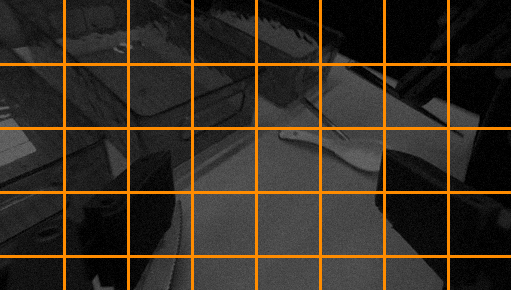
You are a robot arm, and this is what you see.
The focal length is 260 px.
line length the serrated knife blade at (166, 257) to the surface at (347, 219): 17 centimeters
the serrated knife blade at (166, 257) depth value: 19 centimeters
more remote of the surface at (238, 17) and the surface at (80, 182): the surface at (238, 17)
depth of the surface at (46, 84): 20 centimeters
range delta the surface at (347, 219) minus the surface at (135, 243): 19 centimeters
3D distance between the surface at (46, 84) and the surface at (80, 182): 9 centimeters
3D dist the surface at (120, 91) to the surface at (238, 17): 30 centimeters
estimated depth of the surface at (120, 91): 33 centimeters
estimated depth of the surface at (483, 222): 6 centimeters
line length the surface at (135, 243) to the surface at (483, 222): 8 centimeters
